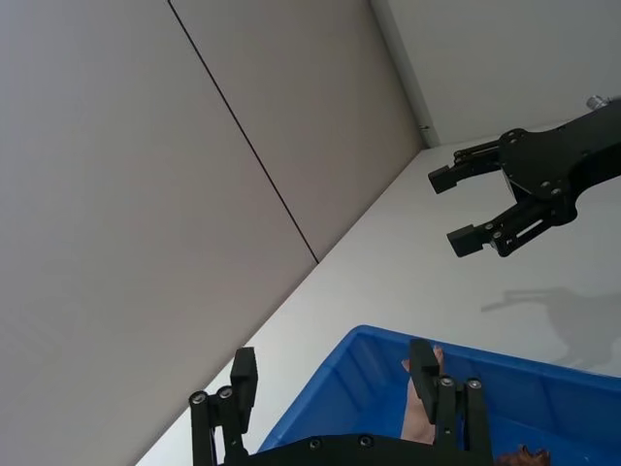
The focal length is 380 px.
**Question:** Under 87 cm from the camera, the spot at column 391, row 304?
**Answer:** Yes

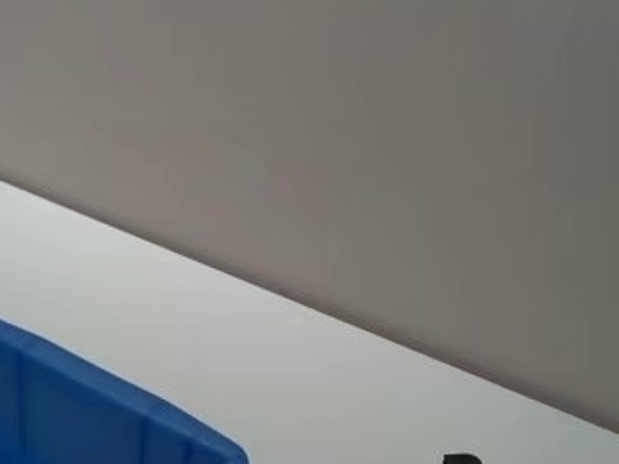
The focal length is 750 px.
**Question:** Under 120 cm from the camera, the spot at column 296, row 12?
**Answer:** Yes

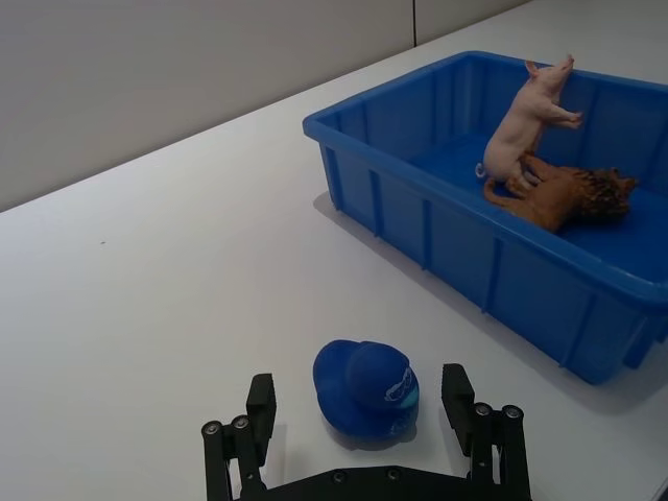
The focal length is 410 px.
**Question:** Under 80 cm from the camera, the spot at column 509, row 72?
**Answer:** Yes

